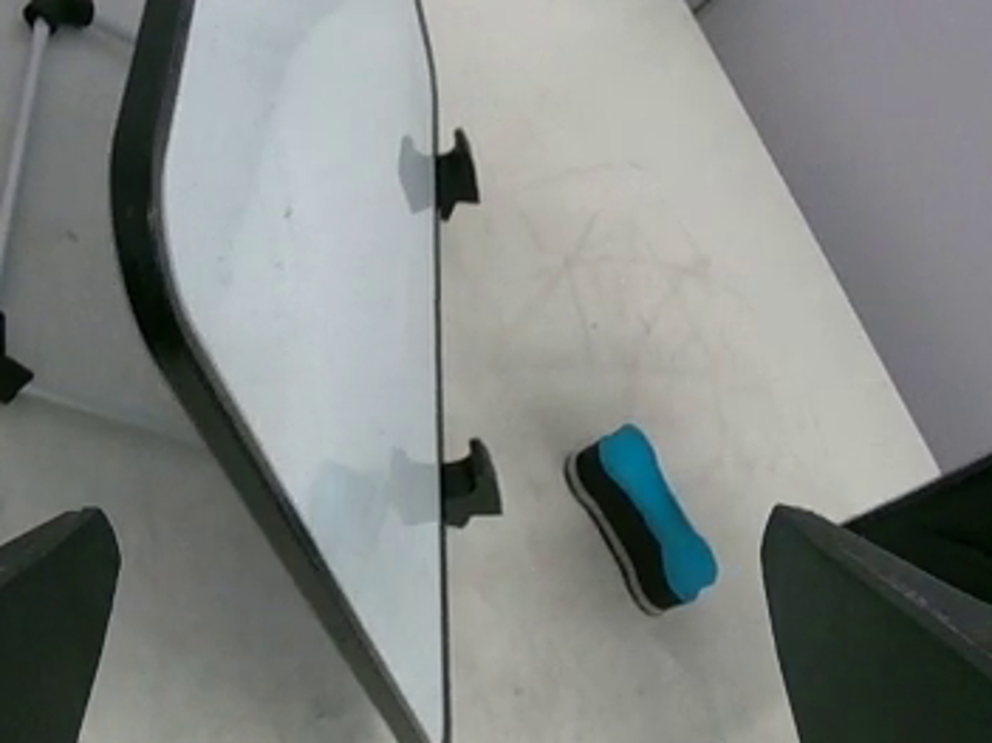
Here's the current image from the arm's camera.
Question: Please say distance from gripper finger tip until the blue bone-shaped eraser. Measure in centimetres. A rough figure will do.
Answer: 28 cm

